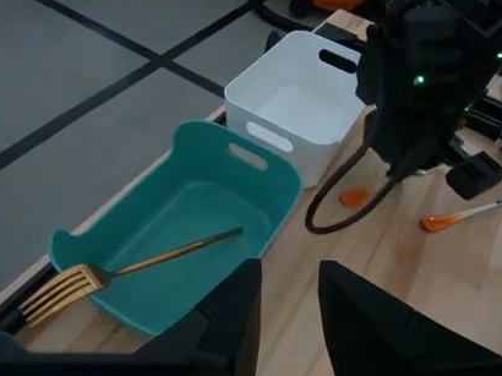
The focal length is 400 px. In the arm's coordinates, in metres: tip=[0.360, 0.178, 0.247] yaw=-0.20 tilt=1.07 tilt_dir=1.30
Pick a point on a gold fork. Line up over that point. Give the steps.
Gold fork: pixel (131, 267)
Spot straight below the gripper: below the picture
Error right in the picture ≈ -0.096 m
Error up in the picture ≈ 0.127 m
Picture right, in the arm's axes = (cos(yaw), sin(yaw)) = (cos(-0.20), sin(-0.20)) = (0.980, -0.199)
Picture up, in the arm's axes = (-sin(yaw), cos(yaw)) = (0.199, 0.980)
Move = error right × picture right + error up × picture up = -0.096 × (0.980, -0.199) + 0.127 × (0.199, 0.980) = (-0.069, 0.144) m
Goal = tip + move = (0.360, 0.178) + (-0.069, 0.144) = (0.291, 0.322) m
Length of the move = √((-0.069)² + 0.144²) = 0.160 m
Lined up before moving (within 0.02 m)? 0.160 ≥ 0.02, so no
